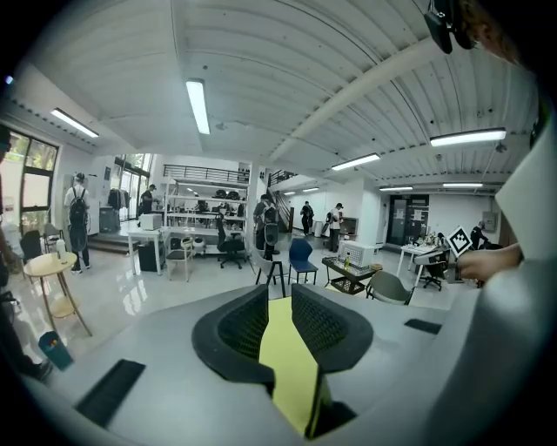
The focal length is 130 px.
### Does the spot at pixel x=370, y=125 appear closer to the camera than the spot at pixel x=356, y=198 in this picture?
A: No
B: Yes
B: Yes

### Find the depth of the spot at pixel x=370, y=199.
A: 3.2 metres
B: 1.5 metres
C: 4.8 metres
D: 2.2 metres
C: 4.8 metres

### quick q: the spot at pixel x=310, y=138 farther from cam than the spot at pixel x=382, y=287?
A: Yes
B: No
A: Yes

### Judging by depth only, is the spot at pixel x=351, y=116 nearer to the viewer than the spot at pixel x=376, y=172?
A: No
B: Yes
B: Yes

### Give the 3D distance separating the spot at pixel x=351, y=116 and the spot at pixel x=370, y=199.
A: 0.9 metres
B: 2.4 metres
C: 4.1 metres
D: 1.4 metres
C: 4.1 metres

